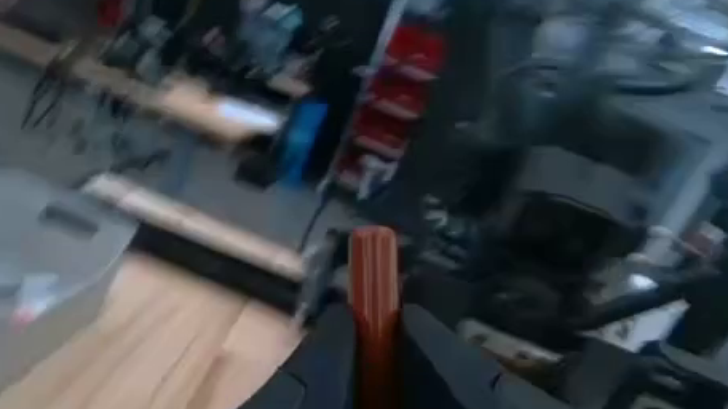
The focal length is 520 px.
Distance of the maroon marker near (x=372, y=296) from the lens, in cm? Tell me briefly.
Maybe 10 centimetres.
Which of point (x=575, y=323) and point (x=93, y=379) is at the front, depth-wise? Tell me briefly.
Closer: point (x=575, y=323)
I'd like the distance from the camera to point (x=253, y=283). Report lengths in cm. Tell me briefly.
I'd estimate 60 centimetres.
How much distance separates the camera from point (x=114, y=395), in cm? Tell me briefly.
Looks like 37 centimetres.
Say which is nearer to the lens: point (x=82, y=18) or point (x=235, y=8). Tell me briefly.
Point (x=82, y=18) sits closer.
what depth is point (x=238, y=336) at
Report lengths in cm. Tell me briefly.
The camera is 50 centimetres from point (x=238, y=336).
